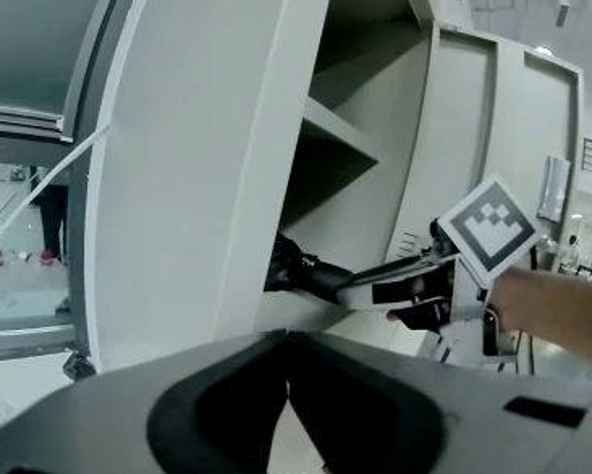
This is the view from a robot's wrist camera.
Prompt: how much farther is the spot at [398, 96] compared to the spot at [474, 283]
(in mm)
Response: Approximately 150 mm

Prompt: Would the spot at [416, 296] be more than 500 mm from the camera in this shot?
Response: No

Prompt: From the camera, how far is the spot at [274, 62], in mm?
Response: Approximately 92 mm

Prompt: Which would the camera see as farther away: the spot at [193, 258] or the spot at [240, 149]?
Response: The spot at [193, 258]

